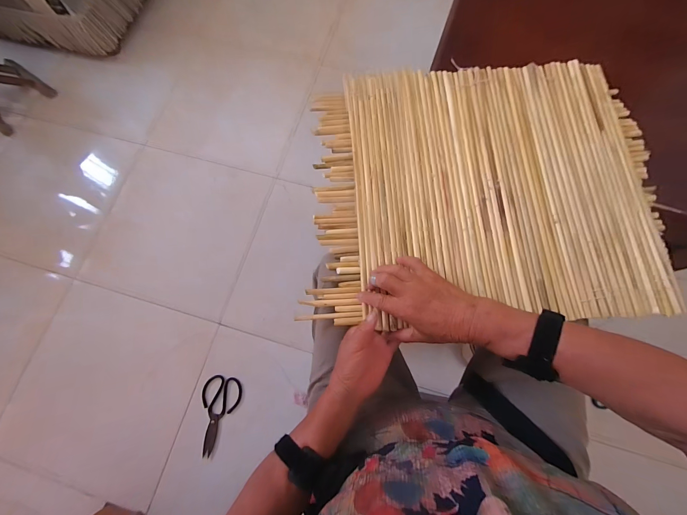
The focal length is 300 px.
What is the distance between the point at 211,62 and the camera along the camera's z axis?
1081 millimetres

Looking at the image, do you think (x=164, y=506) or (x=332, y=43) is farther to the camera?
(x=332, y=43)

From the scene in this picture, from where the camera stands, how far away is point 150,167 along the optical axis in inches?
40.23

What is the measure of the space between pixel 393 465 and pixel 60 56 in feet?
5.304

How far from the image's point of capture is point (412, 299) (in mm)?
364

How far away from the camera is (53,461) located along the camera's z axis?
823mm

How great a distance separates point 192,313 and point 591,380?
90.9cm

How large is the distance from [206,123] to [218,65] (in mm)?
220

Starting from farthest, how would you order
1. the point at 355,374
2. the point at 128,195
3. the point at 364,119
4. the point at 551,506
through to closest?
1. the point at 128,195
2. the point at 364,119
3. the point at 355,374
4. the point at 551,506

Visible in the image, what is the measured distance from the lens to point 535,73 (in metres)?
0.505

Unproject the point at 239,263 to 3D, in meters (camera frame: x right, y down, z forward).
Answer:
(-0.316, 0.017, 0.908)

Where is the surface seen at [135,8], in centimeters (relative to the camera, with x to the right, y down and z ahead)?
(-73.4, -87.8, 105.2)

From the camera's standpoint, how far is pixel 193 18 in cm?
114.0

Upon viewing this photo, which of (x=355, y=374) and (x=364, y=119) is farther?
(x=364, y=119)

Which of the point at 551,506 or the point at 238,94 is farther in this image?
the point at 238,94

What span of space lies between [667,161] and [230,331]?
102.8 cm

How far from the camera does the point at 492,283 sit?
0.418 m

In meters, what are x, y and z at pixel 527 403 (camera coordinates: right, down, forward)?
(0.257, 0.205, 0.416)

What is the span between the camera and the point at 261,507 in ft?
1.021

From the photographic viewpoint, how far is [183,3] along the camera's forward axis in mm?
1130

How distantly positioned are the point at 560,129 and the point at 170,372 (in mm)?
1050

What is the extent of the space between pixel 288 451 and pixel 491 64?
2.191 feet

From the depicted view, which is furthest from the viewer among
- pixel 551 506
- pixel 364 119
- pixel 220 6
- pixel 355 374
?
pixel 220 6
